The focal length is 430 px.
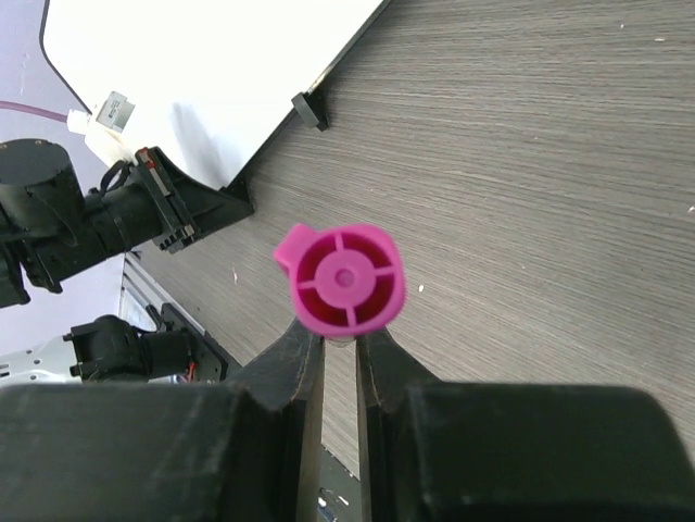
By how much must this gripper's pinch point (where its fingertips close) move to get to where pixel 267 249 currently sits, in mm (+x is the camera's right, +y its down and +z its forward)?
(-88, -30, 327)

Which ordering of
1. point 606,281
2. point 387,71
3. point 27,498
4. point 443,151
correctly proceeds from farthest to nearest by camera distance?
point 387,71 → point 443,151 → point 606,281 → point 27,498

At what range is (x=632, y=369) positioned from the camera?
0.761 feet

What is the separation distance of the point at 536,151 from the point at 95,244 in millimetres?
366

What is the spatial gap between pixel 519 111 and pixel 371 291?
0.815 ft

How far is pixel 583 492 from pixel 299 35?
0.397 m

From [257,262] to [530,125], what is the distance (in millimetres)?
325

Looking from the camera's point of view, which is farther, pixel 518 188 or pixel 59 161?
pixel 59 161

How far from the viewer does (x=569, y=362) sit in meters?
0.255

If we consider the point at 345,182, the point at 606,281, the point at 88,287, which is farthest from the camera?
the point at 88,287

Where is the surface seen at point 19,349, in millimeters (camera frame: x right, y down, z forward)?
(-588, 158, 750)

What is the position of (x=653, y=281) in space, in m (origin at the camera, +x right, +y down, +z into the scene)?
(0.162, 0.011, 0.224)

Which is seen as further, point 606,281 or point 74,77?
point 74,77

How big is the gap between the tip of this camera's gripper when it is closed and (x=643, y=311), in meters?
0.180

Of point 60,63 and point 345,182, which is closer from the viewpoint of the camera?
point 345,182

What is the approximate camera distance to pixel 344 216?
38.9 centimetres

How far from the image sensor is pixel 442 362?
31.8cm

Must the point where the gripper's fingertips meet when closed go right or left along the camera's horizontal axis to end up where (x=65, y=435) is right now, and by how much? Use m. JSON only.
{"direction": "left", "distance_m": 0.019}

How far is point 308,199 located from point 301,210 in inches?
0.61

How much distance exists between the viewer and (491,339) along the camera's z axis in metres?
0.290

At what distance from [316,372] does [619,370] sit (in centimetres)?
22.0

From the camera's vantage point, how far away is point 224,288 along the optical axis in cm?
54.8

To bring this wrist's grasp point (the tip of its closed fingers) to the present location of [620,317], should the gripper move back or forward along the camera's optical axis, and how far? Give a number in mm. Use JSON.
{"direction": "forward", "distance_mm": 86}

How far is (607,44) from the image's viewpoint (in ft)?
0.780

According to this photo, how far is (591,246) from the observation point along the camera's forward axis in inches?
9.67

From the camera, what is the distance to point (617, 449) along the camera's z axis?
0.031 meters

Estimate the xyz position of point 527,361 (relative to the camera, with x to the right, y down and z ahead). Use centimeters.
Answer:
(11.5, 6.5, 27.3)
